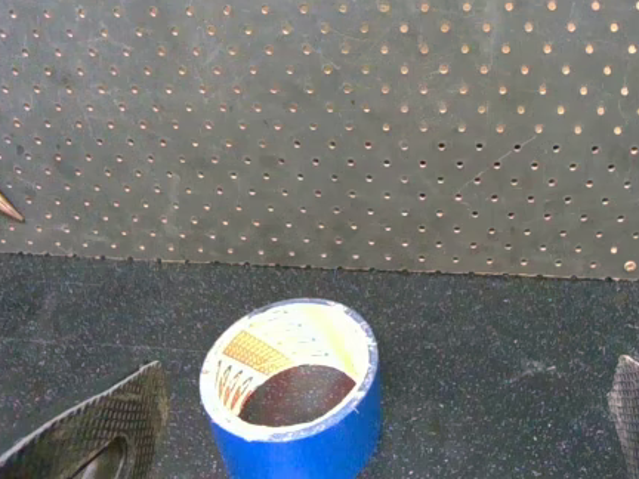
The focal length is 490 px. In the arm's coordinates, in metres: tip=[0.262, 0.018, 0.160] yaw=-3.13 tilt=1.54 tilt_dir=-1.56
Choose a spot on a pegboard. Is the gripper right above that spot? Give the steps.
Pegboard: pixel (564, 111)
Spot straight below the gripper: below the image
Offset right in the image: about 0.109 m
Offset up in the image: about 0.240 m
Image right, in the arm's axes = (cos(yaw), sin(yaw)) = (cos(-3.13), sin(-3.13)) = (-1.000, -0.012)
Image up, in the arm's axes = (-sin(yaw), cos(yaw)) = (0.012, -1.000)
Move = offset right * image right + offset up * image up = 0.109 * (-1.000, -0.012) + 0.240 * (0.012, -1.000) = (-0.106, -0.241) m
New position = tip + move = (0.262, 0.018) + (-0.106, -0.241) = (0.156, -0.223) m
Length of the move = sqrt((-0.106)^2 + (-0.241)^2) = 0.263 m
Lined up (within 0.02 m)? 0.263 >= 0.02, so no
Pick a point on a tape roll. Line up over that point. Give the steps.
Tape roll: pixel (289, 383)
Spot straight below the gripper: below the image
Offset right in the image: about -0.066 m
Offset up in the image: about 0.128 m
Image right, in the arm's axes = (cos(yaw), sin(yaw)) = (cos(-3.13), sin(-3.13)) = (-1.000, -0.012)
Image up, in the arm's axes = (-sin(yaw), cos(yaw)) = (0.012, -1.000)
Move = offset right * image right + offset up * image up = -0.066 * (-1.000, -0.012) + 0.128 * (0.012, -1.000) = (0.068, -0.127) m
New position = tip + move = (0.262, 0.018) + (0.068, -0.127) = (0.330, -0.109) m
Length of the move = sqrt(0.068^2 + (-0.127)^2) = 0.144 m
Lined up already (within 0.02 m)? 0.144 >= 0.02, so no
